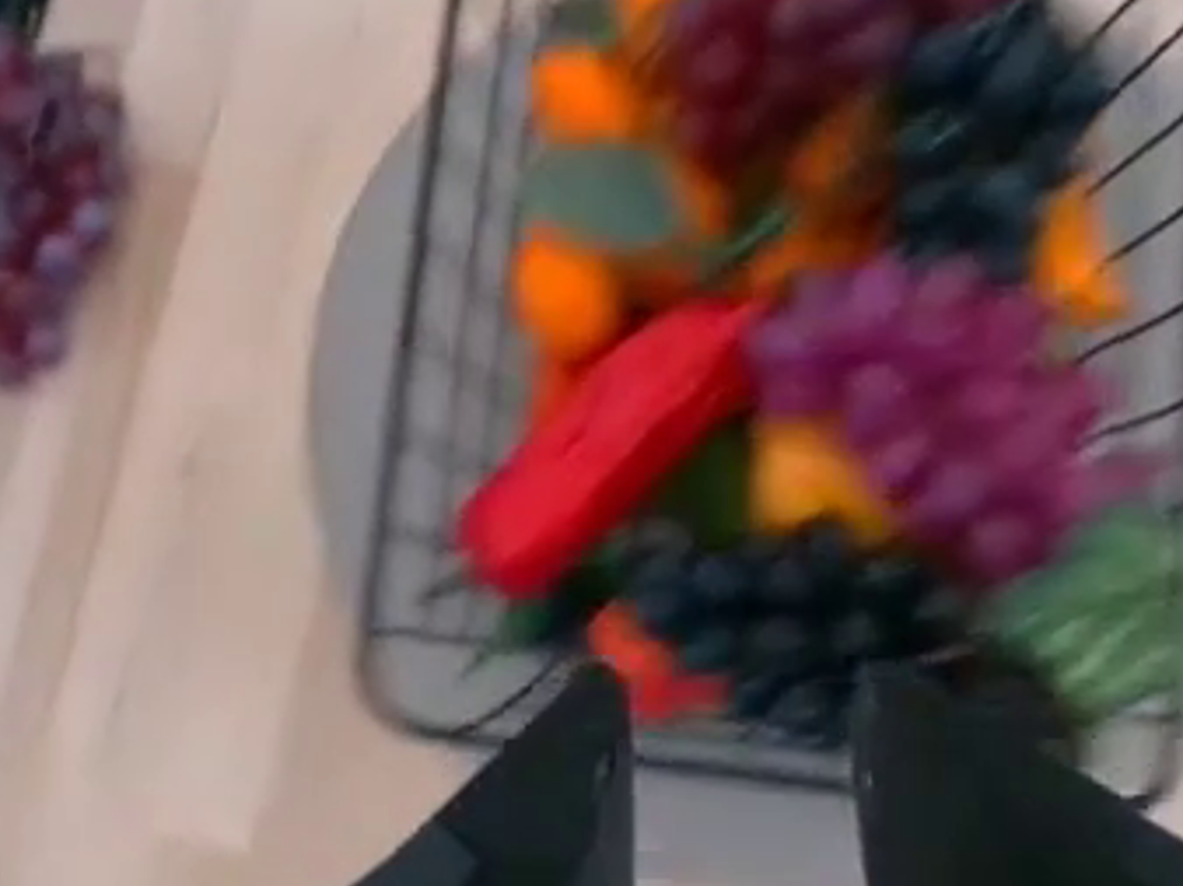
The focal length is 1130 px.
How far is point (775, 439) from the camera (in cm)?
33.7
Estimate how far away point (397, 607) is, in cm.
44.2
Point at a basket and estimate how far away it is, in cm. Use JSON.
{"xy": [411, 614], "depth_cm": 44.1}
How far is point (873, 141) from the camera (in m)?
0.336
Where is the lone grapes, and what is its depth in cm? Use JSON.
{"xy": [29, 194], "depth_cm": 44.2}
